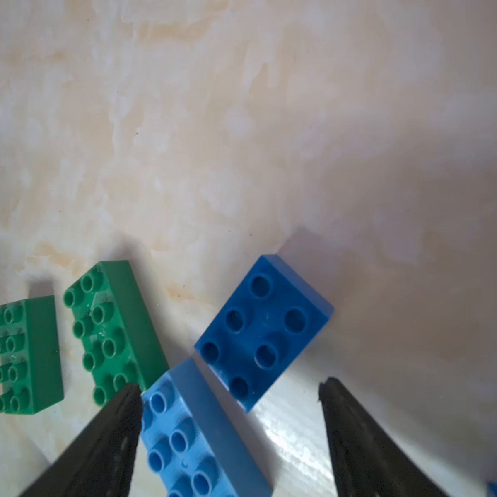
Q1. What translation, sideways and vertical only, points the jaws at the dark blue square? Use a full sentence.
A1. Before approaching the dark blue square, the arm must first move 0.4in to the right and 0.5in up.

